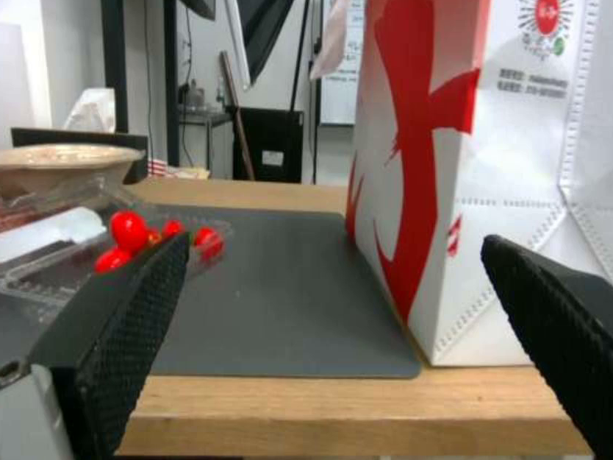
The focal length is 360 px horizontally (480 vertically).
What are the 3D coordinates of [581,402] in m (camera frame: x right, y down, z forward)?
(0.060, 0.028, 0.078)

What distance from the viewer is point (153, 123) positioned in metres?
1.25

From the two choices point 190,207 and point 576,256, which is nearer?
point 576,256

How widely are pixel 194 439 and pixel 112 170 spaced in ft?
1.32

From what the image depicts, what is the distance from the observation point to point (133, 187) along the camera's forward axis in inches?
28.79

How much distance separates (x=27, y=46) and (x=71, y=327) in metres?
0.92

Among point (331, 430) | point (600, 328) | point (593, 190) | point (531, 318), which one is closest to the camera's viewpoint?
point (600, 328)

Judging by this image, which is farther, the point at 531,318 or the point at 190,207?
the point at 190,207

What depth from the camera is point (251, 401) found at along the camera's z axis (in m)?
0.23

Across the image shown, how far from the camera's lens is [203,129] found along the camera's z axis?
197.2cm

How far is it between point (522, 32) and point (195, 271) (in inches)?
12.55

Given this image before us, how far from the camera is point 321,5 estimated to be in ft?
8.39

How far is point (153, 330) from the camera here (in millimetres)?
97

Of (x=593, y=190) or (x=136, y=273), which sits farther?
(x=593, y=190)

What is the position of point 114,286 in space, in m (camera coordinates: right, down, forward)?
(-0.047, 0.010, 0.087)

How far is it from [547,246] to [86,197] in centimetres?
49.2

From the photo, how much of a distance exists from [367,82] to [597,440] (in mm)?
346

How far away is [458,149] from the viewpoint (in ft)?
0.76

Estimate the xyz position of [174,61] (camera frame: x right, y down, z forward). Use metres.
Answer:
(-0.499, -0.478, 1.345)

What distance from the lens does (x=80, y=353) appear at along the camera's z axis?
69 millimetres

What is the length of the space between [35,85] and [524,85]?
916 millimetres

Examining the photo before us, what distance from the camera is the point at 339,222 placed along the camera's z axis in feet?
1.94

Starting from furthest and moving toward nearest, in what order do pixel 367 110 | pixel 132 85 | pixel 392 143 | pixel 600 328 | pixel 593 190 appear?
pixel 132 85, pixel 367 110, pixel 392 143, pixel 593 190, pixel 600 328
